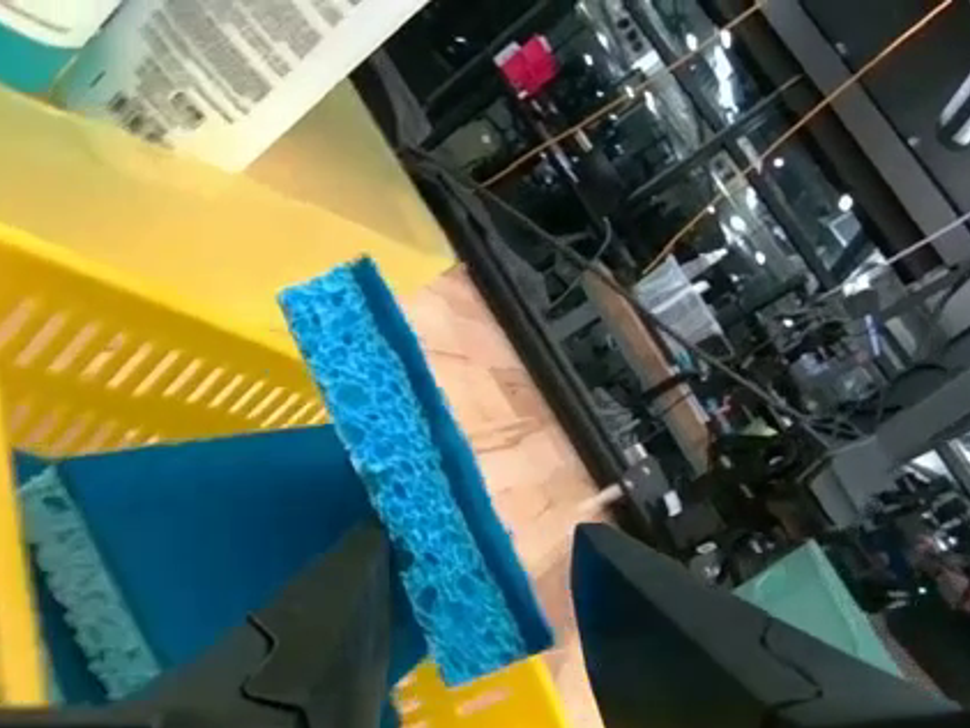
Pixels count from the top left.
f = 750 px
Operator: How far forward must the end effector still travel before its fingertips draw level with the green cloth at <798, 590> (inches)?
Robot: Still 10.4 inches.
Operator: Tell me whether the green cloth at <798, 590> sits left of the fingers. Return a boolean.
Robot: False
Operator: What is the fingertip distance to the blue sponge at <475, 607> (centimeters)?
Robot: Close to 1.3 centimeters.
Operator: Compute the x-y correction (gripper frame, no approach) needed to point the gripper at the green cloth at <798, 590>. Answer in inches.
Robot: You'd move 7.9 inches right and 6.9 inches down.
